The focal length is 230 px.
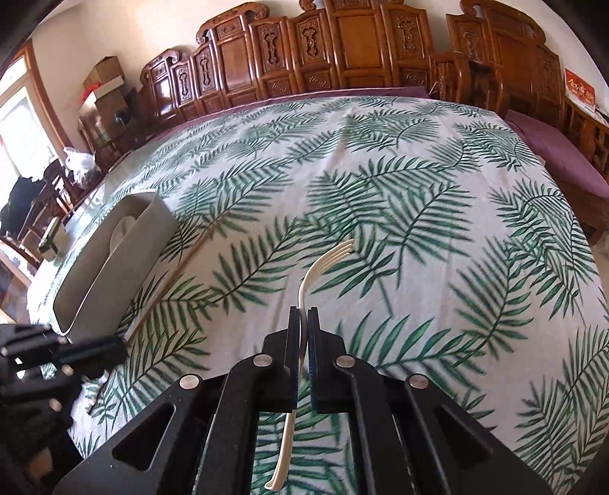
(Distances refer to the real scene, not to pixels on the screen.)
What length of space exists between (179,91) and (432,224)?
1800mm

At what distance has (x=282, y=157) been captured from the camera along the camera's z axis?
0.315 meters

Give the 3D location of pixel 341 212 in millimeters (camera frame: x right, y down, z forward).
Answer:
(36, -42, 217)

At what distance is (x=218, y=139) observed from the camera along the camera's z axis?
1.477ft

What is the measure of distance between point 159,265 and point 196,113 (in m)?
1.532

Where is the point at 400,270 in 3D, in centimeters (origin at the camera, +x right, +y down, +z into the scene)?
(7.4, 1.0, 16.6)

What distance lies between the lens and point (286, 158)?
30.9cm

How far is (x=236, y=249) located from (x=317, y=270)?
0.368 feet

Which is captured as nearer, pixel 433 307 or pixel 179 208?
pixel 433 307

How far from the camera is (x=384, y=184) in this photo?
0.230 meters

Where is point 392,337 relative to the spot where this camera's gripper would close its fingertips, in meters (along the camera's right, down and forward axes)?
(0.056, 0.016, 0.009)

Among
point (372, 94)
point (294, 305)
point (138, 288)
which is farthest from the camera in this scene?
point (372, 94)

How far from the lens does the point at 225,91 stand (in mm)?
1108

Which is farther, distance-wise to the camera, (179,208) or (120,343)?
(179,208)

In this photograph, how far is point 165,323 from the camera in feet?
0.598

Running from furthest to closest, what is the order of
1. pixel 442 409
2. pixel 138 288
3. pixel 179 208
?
pixel 179 208, pixel 138 288, pixel 442 409

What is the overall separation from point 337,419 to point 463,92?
0.714 m

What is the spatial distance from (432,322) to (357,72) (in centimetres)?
117.7

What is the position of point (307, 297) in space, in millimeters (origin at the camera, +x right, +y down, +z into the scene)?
(3, 29, 171)

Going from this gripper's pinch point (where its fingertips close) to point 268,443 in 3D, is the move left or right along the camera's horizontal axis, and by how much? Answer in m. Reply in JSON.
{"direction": "left", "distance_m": 0.023}

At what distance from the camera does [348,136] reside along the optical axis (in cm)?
31.8

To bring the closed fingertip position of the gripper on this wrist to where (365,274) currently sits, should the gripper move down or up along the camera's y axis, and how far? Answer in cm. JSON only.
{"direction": "up", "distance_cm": 2.3}

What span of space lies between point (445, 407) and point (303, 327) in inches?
2.98

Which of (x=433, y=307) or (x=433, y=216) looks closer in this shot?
(x=433, y=307)

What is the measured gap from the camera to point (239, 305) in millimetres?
178

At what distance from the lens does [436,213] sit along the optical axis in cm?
19.2

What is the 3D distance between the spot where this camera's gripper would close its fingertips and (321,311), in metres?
0.034
